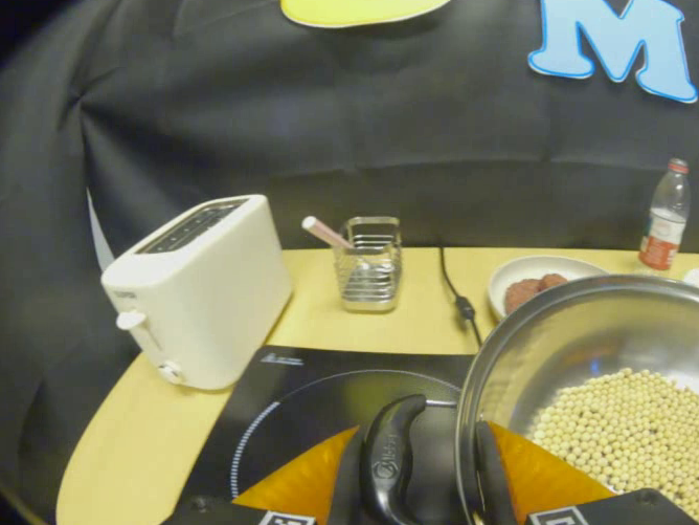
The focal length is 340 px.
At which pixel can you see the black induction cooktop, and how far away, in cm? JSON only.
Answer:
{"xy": [301, 393], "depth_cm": 26.4}

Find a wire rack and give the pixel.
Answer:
(369,262)

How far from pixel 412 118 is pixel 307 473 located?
0.517 metres

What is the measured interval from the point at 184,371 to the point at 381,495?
31.8 centimetres

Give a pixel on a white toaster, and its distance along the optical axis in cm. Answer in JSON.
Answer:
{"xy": [197, 289], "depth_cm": 31.5}

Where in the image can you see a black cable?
(459,300)

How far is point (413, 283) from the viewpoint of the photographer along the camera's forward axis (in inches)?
19.66

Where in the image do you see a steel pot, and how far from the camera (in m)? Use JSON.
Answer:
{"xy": [636, 320], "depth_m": 0.182}

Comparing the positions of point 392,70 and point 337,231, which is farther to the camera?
point 337,231

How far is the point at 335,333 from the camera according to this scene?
16.71 inches

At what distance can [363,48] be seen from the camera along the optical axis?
42.2 centimetres

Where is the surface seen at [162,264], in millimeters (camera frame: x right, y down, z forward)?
(-185, -1, 293)

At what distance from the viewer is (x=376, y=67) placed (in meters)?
0.436

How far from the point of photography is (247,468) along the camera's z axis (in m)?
0.199

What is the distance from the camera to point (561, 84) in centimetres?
38.2

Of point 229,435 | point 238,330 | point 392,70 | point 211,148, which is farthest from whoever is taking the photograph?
point 211,148

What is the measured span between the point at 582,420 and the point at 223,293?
362mm

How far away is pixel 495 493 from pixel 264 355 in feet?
0.912

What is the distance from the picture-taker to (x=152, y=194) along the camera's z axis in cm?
59.7

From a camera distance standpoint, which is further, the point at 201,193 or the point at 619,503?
the point at 201,193

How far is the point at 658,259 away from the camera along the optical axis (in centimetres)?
34.1

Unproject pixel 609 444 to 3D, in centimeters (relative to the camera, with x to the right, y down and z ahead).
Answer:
(15.9, 13.3, 13.3)
